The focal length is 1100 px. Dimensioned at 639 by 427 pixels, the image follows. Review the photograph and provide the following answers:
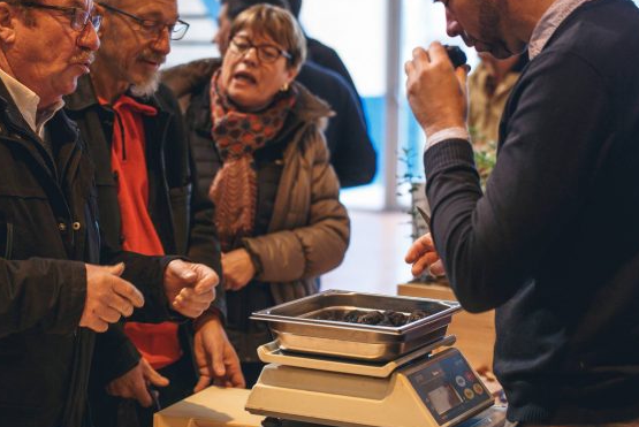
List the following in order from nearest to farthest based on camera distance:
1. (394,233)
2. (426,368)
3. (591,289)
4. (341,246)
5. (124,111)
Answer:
(591,289), (426,368), (124,111), (341,246), (394,233)

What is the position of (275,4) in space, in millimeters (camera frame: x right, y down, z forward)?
(-159, -763, 3997)

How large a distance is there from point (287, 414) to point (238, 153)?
4.92ft

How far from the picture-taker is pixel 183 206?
8.92 ft

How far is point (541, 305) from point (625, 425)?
210 millimetres

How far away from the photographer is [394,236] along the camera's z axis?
10888mm

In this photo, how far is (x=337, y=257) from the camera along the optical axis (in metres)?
3.36

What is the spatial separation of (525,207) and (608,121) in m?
0.17

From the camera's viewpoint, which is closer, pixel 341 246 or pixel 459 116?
pixel 459 116

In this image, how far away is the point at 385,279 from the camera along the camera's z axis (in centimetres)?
839

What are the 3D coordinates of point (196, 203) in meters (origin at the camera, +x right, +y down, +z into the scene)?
(-0.31, -0.03, 2.81)

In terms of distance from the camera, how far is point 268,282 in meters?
3.27

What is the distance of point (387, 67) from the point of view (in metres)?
12.5

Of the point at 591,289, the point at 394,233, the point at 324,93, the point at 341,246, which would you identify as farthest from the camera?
the point at 394,233

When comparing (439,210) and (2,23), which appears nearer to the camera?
(439,210)

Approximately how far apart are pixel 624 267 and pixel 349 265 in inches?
296

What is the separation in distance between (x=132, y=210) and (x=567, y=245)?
1302 mm

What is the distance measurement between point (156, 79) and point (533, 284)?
1361 mm

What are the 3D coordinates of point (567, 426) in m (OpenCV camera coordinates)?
(0.36, 0.31, 1.59)

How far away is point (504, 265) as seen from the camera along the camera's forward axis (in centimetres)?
150

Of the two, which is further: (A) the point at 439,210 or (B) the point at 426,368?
(B) the point at 426,368

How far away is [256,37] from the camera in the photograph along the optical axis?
3346 mm

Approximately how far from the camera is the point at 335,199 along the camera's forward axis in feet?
11.2
